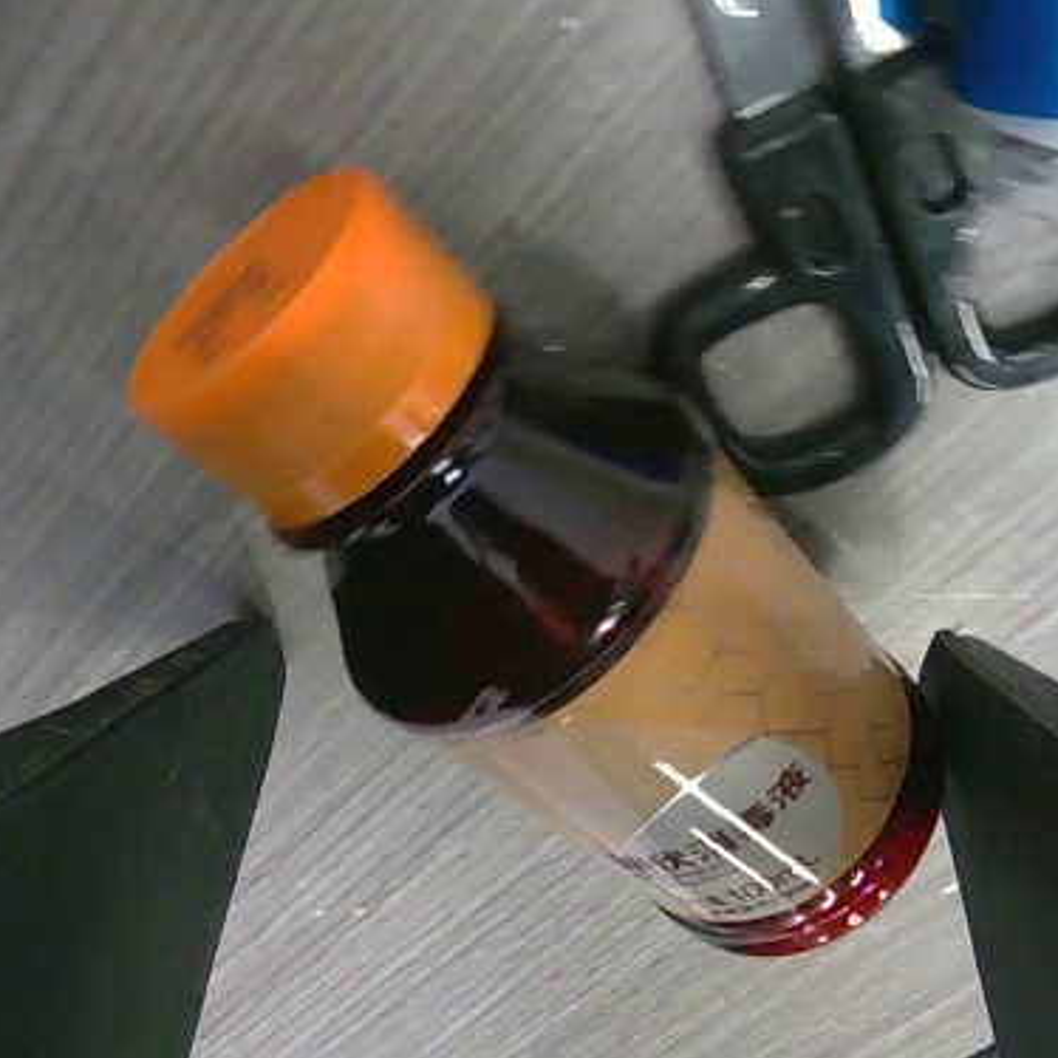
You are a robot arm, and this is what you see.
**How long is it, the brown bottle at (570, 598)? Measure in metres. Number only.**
0.10

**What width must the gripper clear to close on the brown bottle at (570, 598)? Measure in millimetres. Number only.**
41

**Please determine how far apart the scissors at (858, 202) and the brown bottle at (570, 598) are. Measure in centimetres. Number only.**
5

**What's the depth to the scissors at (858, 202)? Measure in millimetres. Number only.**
117

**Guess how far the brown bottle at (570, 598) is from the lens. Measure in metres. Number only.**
0.10

